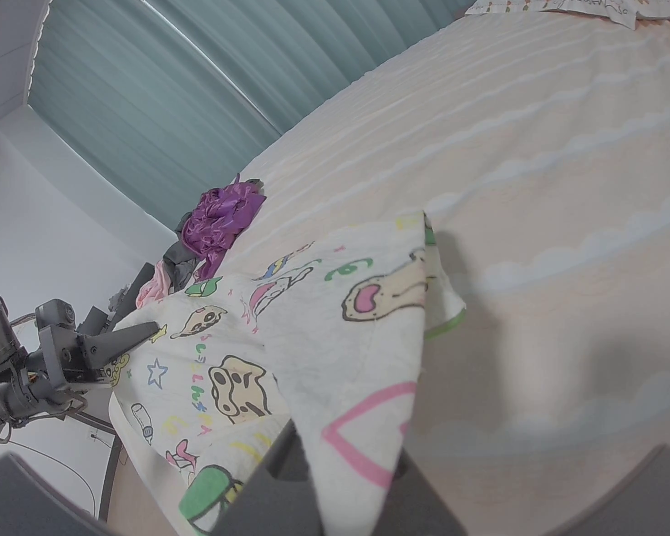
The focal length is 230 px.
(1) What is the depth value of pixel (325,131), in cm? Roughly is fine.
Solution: 55 centimetres
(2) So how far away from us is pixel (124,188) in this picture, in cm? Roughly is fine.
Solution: 175 centimetres
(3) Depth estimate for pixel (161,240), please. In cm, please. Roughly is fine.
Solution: 208 centimetres
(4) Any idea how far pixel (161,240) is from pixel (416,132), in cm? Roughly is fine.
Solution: 263 centimetres
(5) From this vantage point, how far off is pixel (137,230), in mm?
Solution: 1887 millimetres
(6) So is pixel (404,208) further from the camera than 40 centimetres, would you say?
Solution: No
